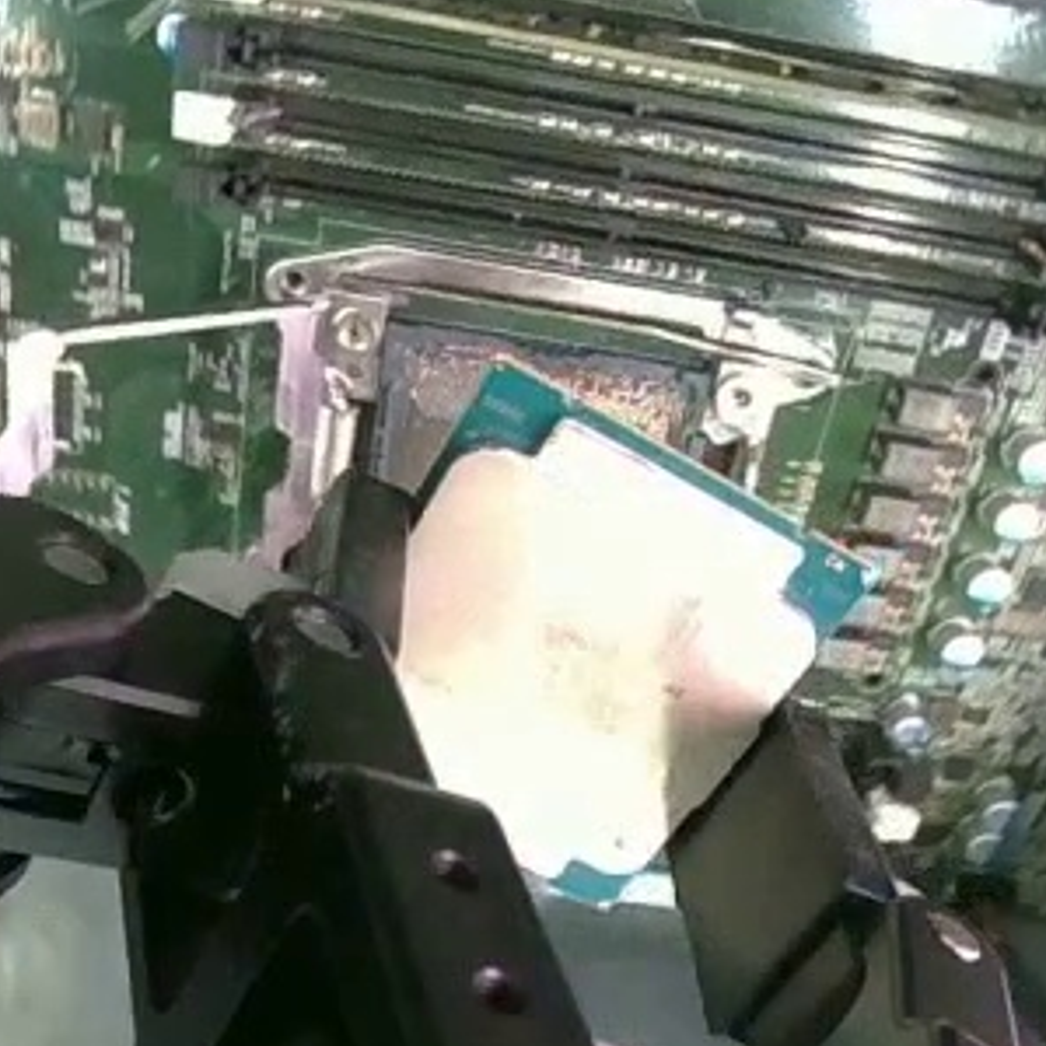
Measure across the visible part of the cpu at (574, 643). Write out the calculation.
Real size ≈ 4.3 cm
Edge pixels: (407, 541), (744, 747)
Size in the image = √((744 − 407)² + (747 − 541)²) = 395 px
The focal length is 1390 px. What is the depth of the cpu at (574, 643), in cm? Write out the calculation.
Depth = focal length × real size ÷ size in the image = 1390 × 4.3 ÷ 395 = 15.1 cm
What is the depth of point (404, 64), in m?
0.223
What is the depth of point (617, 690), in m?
0.148
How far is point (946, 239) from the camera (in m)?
0.237
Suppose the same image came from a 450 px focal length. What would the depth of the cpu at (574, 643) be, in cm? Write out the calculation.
Depth = focal length × real size ÷ size in the image = 450 × 4.3 ÷ 395 = 4.9 cm
